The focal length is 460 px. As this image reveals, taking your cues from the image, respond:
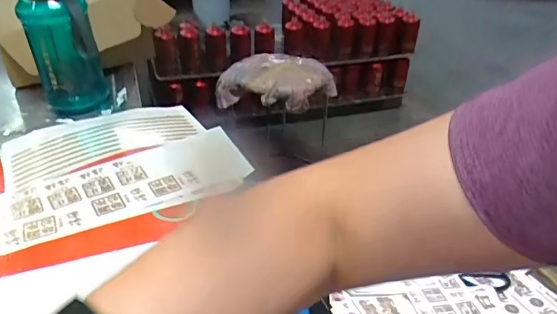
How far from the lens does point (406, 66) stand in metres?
2.516

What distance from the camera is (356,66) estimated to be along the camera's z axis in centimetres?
234.4

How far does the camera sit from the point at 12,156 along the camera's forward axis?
1.970 ft

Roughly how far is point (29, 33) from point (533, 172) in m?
0.677

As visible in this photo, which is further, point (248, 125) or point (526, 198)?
point (248, 125)

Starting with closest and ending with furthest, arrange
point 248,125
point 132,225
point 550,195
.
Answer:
point 550,195 < point 132,225 < point 248,125

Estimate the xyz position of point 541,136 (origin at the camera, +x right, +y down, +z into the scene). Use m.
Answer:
(0.109, -0.009, 0.190)

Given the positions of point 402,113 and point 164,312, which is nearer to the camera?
point 164,312

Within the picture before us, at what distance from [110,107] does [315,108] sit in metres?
1.584

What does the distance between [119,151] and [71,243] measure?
0.167 meters

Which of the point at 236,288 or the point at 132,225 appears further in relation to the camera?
the point at 132,225

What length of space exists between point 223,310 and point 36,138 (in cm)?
53.8

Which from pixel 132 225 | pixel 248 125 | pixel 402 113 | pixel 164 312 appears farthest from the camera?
pixel 402 113

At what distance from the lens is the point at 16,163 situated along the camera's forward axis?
584mm

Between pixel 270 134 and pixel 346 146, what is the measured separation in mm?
830

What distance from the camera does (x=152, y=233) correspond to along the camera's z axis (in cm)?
47.2

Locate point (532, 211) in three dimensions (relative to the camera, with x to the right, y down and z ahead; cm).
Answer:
(10.8, 2.3, 19.5)

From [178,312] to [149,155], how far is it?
1.269 feet

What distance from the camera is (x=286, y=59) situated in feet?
5.067

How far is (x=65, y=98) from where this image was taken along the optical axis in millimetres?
687

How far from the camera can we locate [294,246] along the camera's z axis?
24.7cm

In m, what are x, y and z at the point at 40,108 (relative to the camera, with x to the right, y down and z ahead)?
(-0.381, -0.078, 0.734)

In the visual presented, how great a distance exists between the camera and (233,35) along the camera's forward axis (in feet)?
5.861
